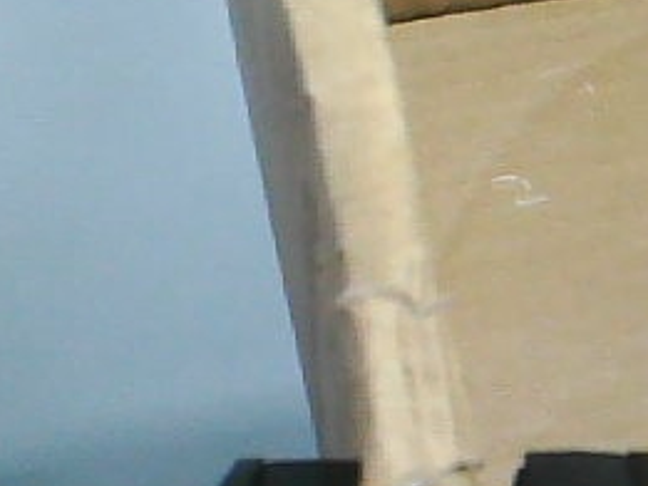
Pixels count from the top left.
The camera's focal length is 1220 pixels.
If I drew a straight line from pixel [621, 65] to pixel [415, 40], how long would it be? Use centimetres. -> ~5.9 centimetres.
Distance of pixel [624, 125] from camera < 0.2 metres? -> No.
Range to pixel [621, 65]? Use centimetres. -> ~34.0 centimetres.
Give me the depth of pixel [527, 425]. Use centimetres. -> ~29.3 centimetres.
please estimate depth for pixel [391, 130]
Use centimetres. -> ~10.7 centimetres.
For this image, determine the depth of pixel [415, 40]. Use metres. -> ~0.342 metres.
